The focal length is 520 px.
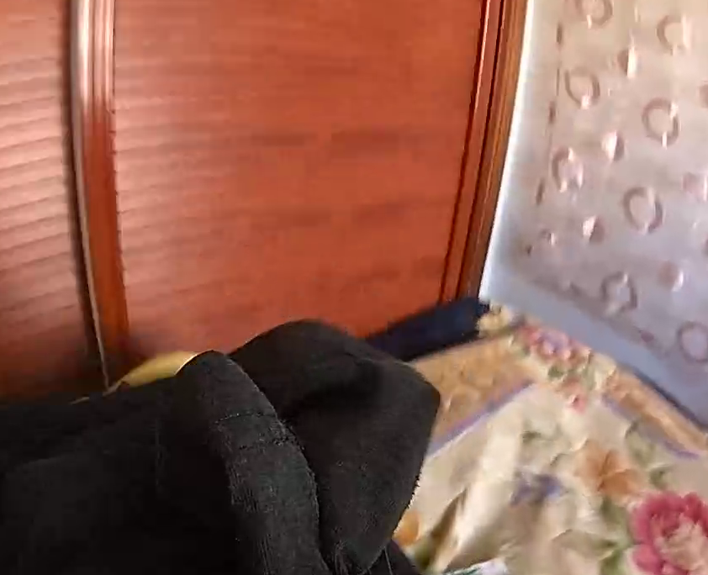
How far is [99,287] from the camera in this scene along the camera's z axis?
25.58 inches

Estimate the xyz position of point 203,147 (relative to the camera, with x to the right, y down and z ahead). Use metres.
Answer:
(-0.201, -0.200, 0.692)

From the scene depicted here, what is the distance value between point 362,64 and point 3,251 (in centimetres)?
61.0

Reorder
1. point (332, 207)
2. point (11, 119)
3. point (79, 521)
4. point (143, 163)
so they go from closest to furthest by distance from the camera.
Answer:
point (79, 521) → point (11, 119) → point (143, 163) → point (332, 207)

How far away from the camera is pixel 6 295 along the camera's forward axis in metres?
0.57

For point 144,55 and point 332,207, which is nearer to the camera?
point 144,55

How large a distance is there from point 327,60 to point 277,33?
10.4 cm

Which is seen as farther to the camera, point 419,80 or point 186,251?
point 419,80

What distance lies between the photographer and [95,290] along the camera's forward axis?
25.46 inches

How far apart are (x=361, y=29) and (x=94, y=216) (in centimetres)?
51.0

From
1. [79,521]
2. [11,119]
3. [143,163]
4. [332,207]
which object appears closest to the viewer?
[79,521]

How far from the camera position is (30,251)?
1.895 ft

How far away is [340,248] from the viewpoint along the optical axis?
0.95 metres

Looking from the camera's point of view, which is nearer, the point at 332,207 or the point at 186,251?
the point at 186,251

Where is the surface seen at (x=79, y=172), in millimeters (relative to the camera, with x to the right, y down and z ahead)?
(-330, -157, 581)

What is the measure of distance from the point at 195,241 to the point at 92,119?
0.795 feet

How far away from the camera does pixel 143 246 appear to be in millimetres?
679

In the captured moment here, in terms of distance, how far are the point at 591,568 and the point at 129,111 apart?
0.81 m

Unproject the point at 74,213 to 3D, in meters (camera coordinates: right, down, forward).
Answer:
(-0.351, -0.110, 0.607)

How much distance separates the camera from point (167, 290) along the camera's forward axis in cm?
73.1

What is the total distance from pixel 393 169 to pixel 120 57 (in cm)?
54.6

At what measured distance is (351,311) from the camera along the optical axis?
3.385 feet

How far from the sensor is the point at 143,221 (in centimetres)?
66.7
